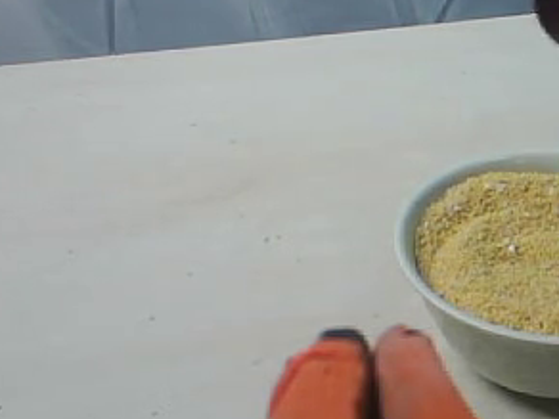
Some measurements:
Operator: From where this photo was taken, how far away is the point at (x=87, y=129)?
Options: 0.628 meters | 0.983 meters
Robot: 0.628 meters
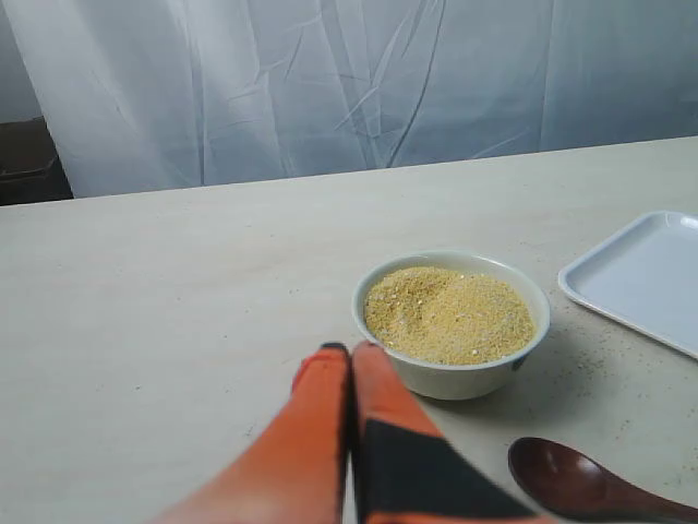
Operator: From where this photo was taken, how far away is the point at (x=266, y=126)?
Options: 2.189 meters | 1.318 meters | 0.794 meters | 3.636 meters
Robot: 0.794 meters
